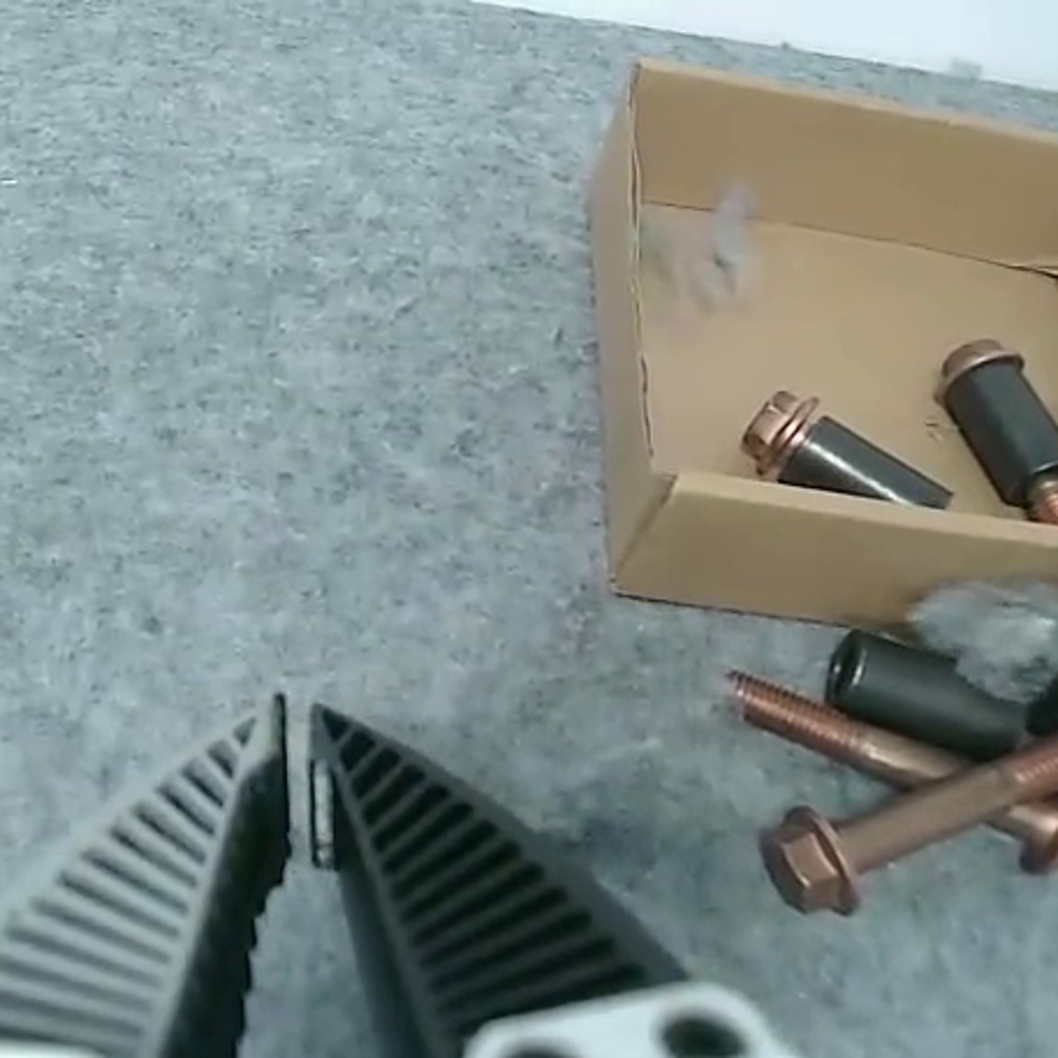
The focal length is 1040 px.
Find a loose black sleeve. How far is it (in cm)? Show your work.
Pixel: (929, 688)
Endpoints: (915, 737), (943, 659)
Span in pixels = √((943 − 915)² + (737 − 659)²) = 83 px
Real span ≈ 1.6 cm
Distance from the camera = focal length × real span ÷ span in pixels = 1040 × 1.6 ÷ 83 = 20.0 cm
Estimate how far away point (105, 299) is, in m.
0.243
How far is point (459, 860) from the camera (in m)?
0.100
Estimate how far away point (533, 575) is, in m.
0.213
